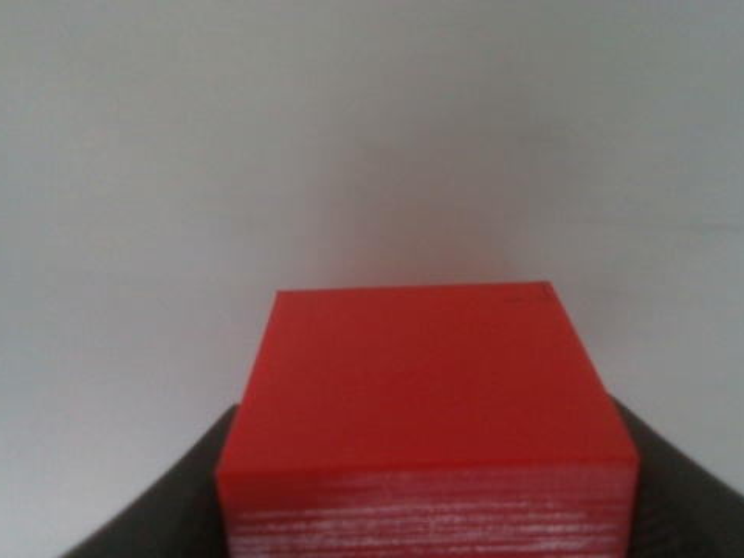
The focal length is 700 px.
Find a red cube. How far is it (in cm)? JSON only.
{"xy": [430, 442], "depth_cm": 8.8}
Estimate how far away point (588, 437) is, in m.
0.09
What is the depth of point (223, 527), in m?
0.09
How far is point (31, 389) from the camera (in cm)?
14.5
